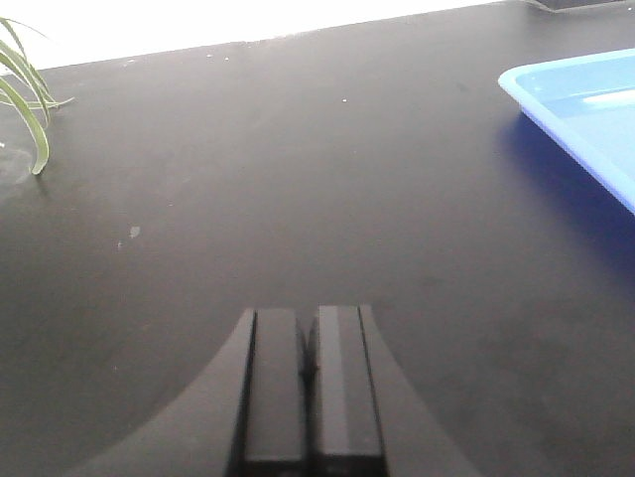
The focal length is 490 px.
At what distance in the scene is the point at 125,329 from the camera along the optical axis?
0.975 ft

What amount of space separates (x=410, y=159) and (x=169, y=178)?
0.701 feet

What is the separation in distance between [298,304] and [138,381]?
0.317ft

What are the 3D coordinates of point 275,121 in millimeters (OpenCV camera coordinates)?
(-33, -98, 508)

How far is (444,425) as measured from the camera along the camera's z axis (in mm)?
219

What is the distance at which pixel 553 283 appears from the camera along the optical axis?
0.28m

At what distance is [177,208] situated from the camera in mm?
400

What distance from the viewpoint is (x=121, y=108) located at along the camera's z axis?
597 millimetres

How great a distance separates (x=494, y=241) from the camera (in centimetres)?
31.2

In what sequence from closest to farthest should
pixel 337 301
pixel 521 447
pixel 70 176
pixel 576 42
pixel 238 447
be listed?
pixel 238 447 < pixel 521 447 < pixel 337 301 < pixel 70 176 < pixel 576 42

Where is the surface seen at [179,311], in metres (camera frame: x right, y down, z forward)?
(-0.079, 0.059, 0.303)

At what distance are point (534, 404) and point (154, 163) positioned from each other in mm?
377

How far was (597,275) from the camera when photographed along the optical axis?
0.912 feet

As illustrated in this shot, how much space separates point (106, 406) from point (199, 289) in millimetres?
88

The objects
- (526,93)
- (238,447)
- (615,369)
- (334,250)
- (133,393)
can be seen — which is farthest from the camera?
(526,93)

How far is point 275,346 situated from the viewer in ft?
0.32

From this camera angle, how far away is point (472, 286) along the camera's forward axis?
284mm

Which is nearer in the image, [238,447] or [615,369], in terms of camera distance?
[238,447]

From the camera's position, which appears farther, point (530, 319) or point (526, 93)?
point (526, 93)

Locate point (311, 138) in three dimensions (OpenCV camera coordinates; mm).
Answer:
(4, -74, 465)

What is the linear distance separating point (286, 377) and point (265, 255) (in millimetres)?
246

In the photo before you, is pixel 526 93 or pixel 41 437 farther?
pixel 526 93

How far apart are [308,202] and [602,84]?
0.944 feet
